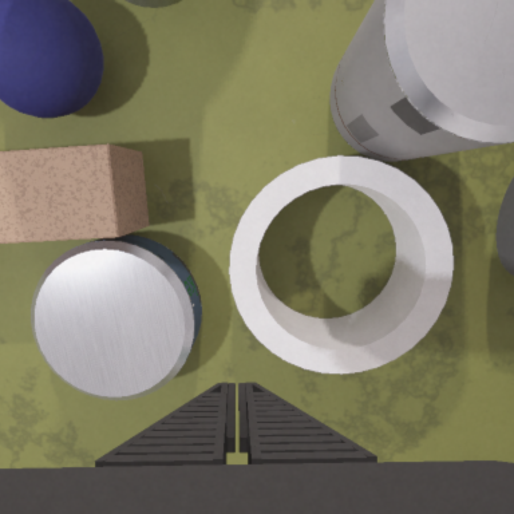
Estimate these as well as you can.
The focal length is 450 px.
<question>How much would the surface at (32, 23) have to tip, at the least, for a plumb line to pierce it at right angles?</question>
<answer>24°.</answer>
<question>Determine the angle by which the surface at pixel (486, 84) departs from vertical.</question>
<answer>90°.</answer>
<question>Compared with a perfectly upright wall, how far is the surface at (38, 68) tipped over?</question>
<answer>56°.</answer>
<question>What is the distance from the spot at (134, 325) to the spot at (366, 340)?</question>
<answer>11 centimetres.</answer>
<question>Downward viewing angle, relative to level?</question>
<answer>80°.</answer>
